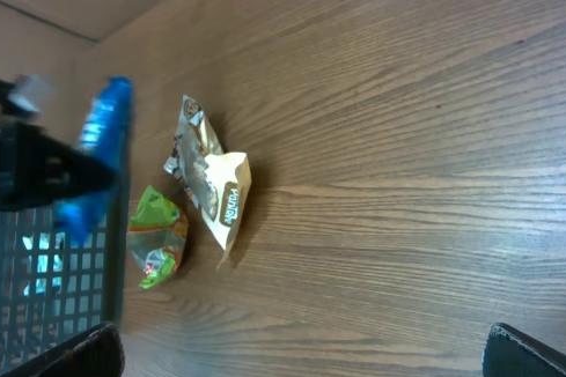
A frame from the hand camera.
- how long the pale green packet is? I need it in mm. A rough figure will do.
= 146
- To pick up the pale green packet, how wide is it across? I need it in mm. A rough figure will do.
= 91
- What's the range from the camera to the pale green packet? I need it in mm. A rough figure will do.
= 575
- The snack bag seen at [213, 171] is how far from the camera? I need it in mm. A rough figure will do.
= 483
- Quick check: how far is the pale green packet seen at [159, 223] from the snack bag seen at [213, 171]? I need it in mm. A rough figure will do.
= 157
